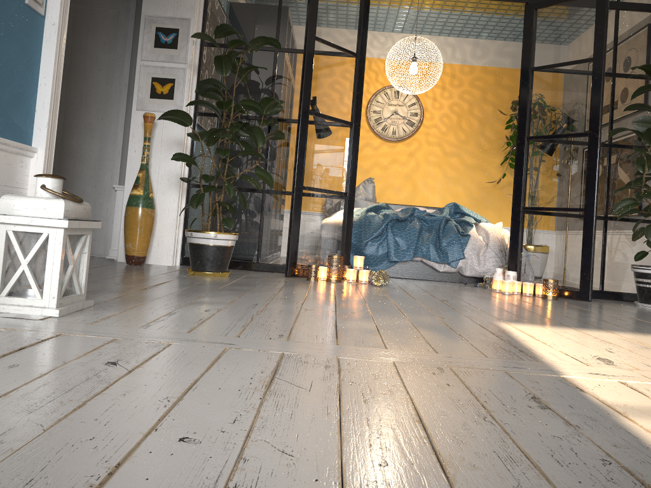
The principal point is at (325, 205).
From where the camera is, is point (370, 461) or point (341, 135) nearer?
point (370, 461)

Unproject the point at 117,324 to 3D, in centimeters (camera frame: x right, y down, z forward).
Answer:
(-68, 39, 183)

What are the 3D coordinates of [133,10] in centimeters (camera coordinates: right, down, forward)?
(-160, -163, 470)

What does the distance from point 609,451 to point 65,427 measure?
3.09 ft

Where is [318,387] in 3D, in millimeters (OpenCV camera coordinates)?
(-17, 411, 1273)

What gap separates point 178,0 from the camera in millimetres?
4408

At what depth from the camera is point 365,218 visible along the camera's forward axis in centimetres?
497

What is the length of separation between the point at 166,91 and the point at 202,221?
1.18 metres

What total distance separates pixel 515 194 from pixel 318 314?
261 cm

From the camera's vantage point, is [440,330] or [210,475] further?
[440,330]

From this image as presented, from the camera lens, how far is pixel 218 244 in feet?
12.1

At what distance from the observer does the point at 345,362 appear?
1.55 meters

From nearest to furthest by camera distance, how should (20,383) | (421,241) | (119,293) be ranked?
1. (20,383)
2. (119,293)
3. (421,241)

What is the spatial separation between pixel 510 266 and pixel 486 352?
2.75 metres

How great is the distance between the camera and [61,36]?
7.74 feet

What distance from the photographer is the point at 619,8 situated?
4.51 meters

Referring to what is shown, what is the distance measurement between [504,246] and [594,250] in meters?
0.94

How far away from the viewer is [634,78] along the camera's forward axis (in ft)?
14.7

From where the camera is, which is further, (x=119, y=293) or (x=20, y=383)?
(x=119, y=293)

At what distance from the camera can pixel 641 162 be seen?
3902mm

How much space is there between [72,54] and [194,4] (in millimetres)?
1216

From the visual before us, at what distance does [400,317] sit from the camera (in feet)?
8.20

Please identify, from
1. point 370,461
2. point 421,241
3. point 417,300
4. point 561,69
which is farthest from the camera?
point 421,241
